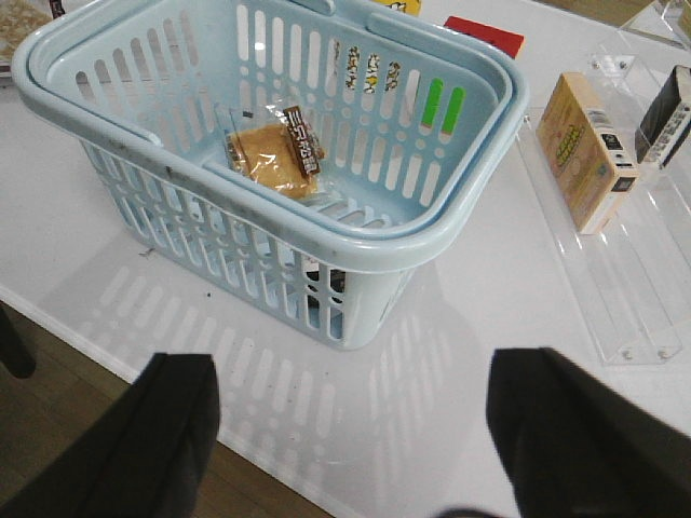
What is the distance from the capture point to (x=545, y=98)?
67.2 cm

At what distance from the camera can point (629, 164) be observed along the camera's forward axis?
0.476 metres

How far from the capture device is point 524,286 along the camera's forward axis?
0.494m

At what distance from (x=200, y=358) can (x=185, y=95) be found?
0.440m

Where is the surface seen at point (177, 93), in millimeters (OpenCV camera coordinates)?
(-151, -140, 489)

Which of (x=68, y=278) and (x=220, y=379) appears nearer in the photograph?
(x=220, y=379)

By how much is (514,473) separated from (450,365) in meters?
0.339

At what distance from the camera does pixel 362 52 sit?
43.7 cm

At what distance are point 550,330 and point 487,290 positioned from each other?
6.2 centimetres

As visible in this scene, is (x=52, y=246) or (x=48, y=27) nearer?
(x=48, y=27)

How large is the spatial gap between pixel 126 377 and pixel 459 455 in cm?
26.0

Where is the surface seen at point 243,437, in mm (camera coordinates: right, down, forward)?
(-73, 141, 395)

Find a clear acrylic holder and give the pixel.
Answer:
(637, 281)

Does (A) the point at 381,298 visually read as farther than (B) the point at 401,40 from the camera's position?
No

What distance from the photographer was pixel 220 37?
0.492 meters

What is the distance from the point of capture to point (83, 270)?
47.2cm

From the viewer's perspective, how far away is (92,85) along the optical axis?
396mm

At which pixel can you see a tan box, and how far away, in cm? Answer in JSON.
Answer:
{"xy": [583, 151], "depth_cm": 51.8}

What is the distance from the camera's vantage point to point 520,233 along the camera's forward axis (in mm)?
534
